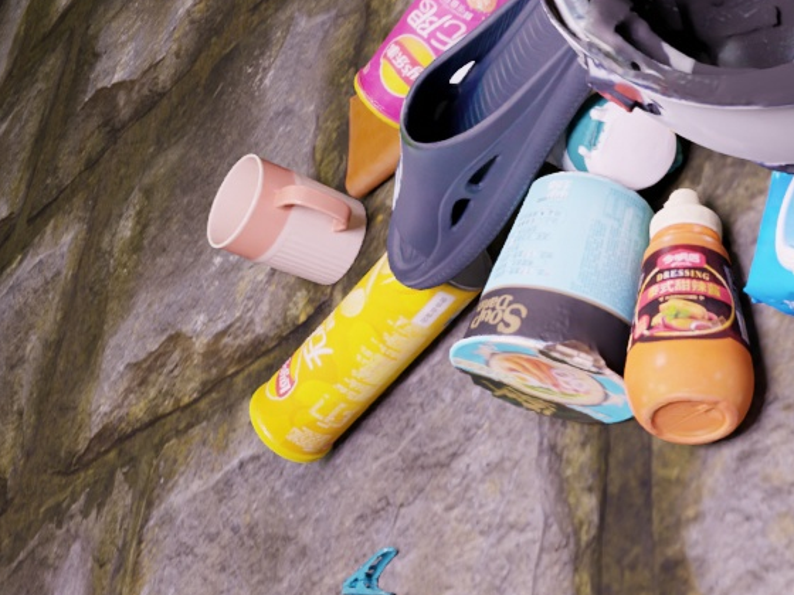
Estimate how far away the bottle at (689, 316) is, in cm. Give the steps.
Edge pixels: (686, 188), (686, 444)
True size across the line of sight ≈ 13.9 cm
Size in the image = 444 − 188 = 256 px
Focal length ≈ 1300 px
Depth = focal length × true size ÷ size in the image = 1300 × 13.9 ÷ 256 = 70.6 cm
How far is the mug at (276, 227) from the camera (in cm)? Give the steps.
Edge pixels: (216, 193), (358, 253)
True size across the line of sight ≈ 12.8 cm
Size in the image = √((358 − 216)² + (253 − 193)²) = 154 px
Depth = focal length × true size ÷ size in the image = 1300 × 12.8 ÷ 154 = 108.1 cm
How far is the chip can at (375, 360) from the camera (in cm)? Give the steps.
Edge pixels: (485, 252), (285, 459)
True size across the line of sight ≈ 20.8 cm
Size in the image = √((485 − 285)² + (459 − 252)²) = 288 px
Depth = focal length × true size ÷ size in the image = 1300 × 20.8 ÷ 288 = 93.9 cm
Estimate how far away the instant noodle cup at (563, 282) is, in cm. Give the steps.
Edge pixels: (568, 171), (568, 420)
True size across the line of sight ≈ 14.5 cm
Size in the image = 420 − 171 = 249 px
Depth = focal length × true size ÷ size in the image = 1300 × 14.5 ÷ 249 = 75.7 cm
